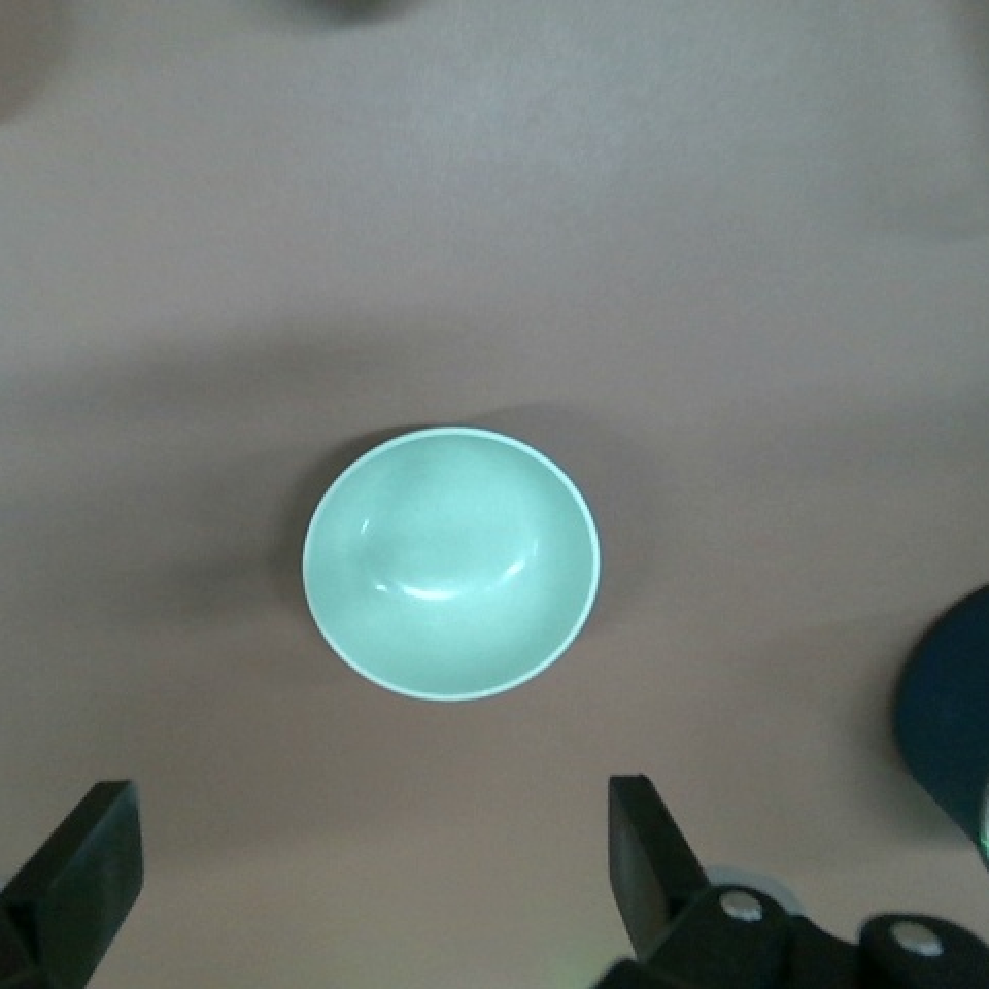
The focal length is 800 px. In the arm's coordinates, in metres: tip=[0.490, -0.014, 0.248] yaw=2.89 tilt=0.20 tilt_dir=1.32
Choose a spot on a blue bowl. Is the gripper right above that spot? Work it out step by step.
Blue bowl: at (450, 565)
Going straight down, the gripper lands at: (401, 467)
Gap right in the picture: about 0.024 m
Gap up in the picture: about -0.054 m
Picture right, in the arm's axes = (cos(yaw), sin(yaw)) = (cos(2.89), sin(2.89)) = (-0.969, 0.249)
Picture up, in the arm's axes = (-sin(yaw), cos(yaw)) = (-0.249, -0.969)
Move = gap right * picture right + gap up * picture up = 0.024 * (-0.969, 0.249) + (-0.054) * (-0.249, -0.969) = (-0.010, 0.058) m
Goal = tip + move = (0.490, -0.014) + (-0.010, 0.058) = (0.480, 0.044) m
Distance to move = sqrt((-0.010)^2 + 0.058^2) = 0.059 m
Lined up (within 0.02 m)? 0.059 >= 0.02, so no
